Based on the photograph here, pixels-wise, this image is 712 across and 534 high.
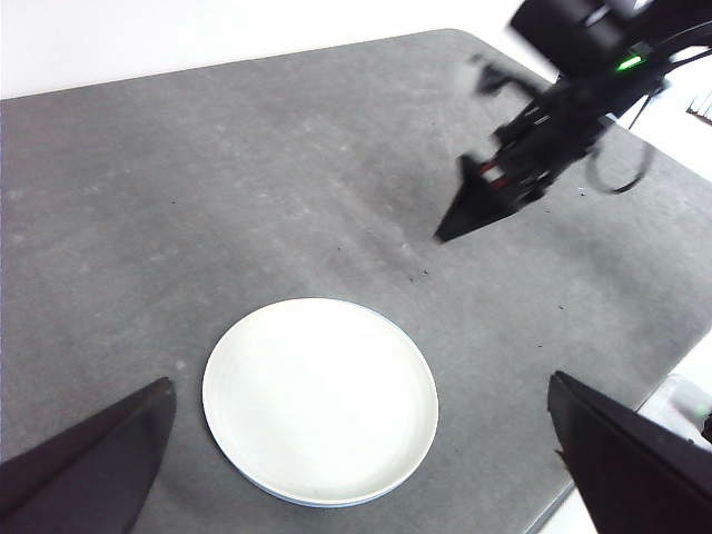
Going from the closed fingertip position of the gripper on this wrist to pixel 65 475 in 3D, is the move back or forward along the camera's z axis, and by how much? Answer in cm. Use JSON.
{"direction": "back", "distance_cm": 3.9}

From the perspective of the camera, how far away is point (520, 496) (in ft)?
1.430

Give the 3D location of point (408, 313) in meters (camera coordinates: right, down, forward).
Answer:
(0.049, 0.050, 0.550)

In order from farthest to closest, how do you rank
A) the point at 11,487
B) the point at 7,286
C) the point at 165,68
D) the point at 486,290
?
1. the point at 165,68
2. the point at 486,290
3. the point at 7,286
4. the point at 11,487

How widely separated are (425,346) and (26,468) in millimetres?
460

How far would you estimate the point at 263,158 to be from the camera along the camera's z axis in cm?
69.2

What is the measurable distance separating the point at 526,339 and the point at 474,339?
0.062 metres

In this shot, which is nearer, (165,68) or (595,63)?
(595,63)

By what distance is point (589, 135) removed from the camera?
1.348 ft

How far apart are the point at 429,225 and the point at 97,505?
590mm

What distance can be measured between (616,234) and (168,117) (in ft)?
2.154

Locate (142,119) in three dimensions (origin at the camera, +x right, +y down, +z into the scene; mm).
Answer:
(-304, -204, 698)

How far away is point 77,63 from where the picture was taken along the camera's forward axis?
2.327 feet

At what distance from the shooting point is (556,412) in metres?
0.118

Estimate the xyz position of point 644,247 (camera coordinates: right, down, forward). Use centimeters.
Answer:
(39.5, -2.8, 71.6)

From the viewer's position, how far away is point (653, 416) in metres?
0.517

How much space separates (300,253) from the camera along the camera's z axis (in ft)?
1.914

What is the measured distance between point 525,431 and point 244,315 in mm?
296

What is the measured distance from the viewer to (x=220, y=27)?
0.811 metres

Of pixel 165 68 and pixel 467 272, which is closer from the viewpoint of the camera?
pixel 467 272

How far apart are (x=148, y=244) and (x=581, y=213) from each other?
58.7cm

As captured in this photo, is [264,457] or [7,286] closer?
[264,457]

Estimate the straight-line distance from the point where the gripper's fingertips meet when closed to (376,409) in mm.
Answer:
357

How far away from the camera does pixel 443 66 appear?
1004 millimetres

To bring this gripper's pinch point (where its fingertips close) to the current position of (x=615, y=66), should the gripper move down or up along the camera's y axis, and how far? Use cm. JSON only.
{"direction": "up", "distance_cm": 17.9}

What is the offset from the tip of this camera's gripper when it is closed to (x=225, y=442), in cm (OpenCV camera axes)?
(-11.5, 11.4, 29.2)

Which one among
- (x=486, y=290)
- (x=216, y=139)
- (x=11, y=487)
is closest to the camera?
(x=11, y=487)
